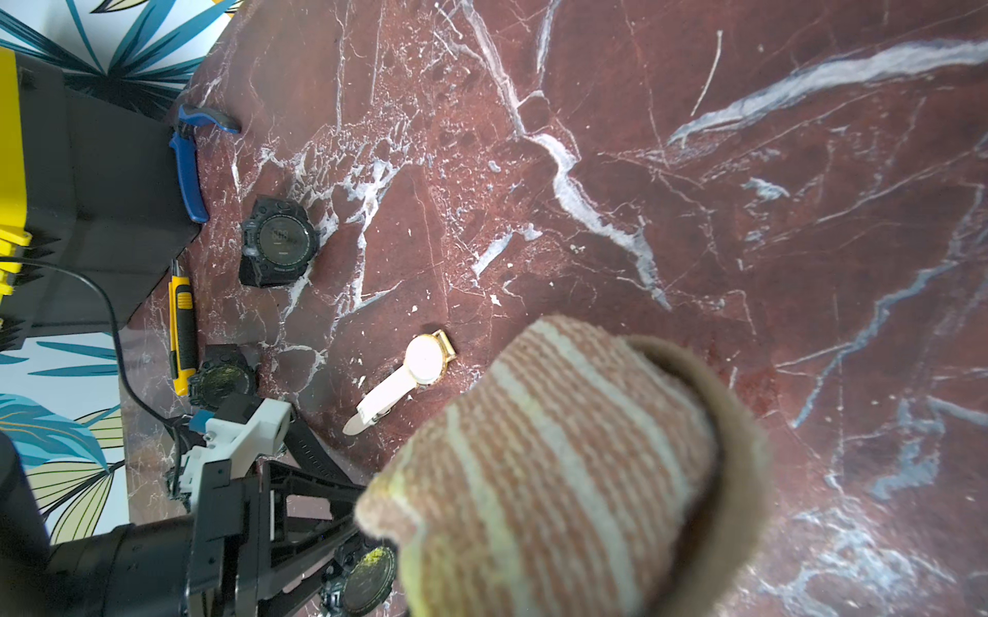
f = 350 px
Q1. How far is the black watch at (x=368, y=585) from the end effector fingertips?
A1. approx 20 centimeters

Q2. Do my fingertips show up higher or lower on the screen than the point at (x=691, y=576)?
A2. higher

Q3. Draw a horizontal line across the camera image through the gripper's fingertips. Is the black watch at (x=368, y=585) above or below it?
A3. below

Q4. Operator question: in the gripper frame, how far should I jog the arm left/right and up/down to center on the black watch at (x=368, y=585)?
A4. 8 centimeters left / 17 centimeters down

